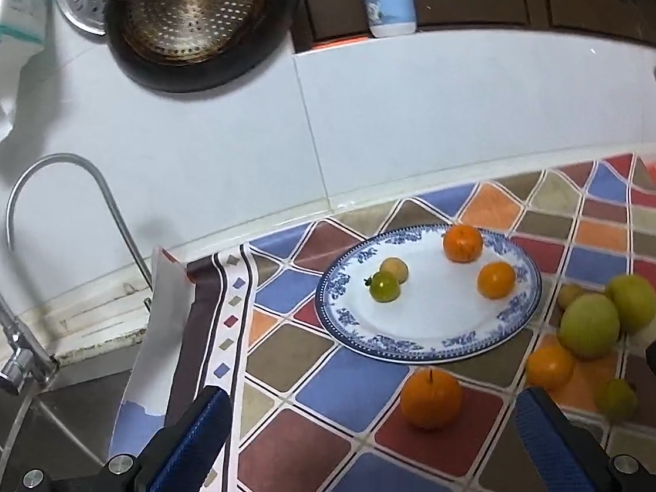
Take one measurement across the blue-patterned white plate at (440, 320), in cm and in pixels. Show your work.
True size ≈ 21.5 cm
Opposite edges: (316, 293), (540, 293)
Size in pixels = 540 − 316 = 224 px
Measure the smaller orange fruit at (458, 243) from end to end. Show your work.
True size ≈ 4.3 cm
Opposite edges: (443, 243), (483, 243)
Size in pixels = 483 − 443 = 40 px
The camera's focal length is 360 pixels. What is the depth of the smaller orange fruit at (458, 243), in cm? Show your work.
Depth = focal length × true size / size in pixels = 360 × 4.3 / 40 = 38.7 cm
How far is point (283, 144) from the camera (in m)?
0.396
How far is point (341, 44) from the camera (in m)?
0.347
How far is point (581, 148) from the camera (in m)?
0.483
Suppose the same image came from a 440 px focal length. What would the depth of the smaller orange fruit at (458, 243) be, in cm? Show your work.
Depth = focal length × true size / size in pixels = 440 × 4.3 / 40 = 47.3 cm
